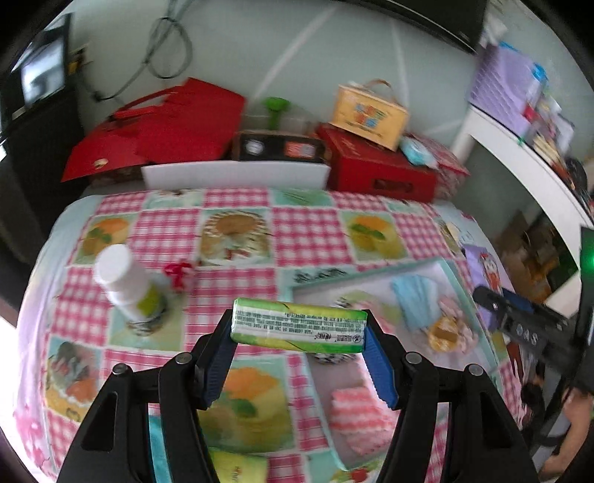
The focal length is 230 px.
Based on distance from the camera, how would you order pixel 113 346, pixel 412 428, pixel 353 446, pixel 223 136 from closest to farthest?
pixel 412 428 → pixel 353 446 → pixel 113 346 → pixel 223 136

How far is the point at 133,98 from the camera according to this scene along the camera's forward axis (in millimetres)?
442

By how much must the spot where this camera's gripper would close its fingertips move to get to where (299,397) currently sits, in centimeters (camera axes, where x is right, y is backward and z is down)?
(0.5, -8.9, 12.3)

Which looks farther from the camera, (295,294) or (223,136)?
(223,136)

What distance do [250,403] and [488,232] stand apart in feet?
5.736

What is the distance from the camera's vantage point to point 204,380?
0.062 metres

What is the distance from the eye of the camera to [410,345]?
269mm

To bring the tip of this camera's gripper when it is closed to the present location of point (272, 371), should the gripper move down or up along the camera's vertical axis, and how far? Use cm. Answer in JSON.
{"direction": "down", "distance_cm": 9.7}

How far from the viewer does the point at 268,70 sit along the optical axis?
0.494 m

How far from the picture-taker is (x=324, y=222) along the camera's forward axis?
1.279 ft

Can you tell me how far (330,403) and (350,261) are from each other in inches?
8.34

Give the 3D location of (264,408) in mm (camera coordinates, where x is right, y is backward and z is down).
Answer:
(-34, -206, 167)

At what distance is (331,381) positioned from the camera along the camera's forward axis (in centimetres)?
23.2

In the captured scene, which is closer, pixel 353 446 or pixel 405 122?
pixel 353 446

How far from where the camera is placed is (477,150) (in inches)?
28.06

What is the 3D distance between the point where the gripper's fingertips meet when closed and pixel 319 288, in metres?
0.168

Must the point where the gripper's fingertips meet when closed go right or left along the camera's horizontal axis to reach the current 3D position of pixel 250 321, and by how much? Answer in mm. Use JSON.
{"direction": "left", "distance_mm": 20}

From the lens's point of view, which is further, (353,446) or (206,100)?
(206,100)

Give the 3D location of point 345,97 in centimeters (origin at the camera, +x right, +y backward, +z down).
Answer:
(13.5, -50.6, -43.3)

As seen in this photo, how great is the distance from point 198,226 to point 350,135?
1.638 ft

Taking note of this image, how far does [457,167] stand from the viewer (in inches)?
23.20

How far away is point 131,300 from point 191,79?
599 mm

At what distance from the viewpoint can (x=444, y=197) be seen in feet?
2.255

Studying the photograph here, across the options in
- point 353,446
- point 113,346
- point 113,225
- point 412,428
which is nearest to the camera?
point 412,428

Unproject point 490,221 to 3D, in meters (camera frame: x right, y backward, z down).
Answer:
(1.305, -1.096, -0.230)

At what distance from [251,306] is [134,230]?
1.120 ft

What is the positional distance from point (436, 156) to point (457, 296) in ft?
1.648
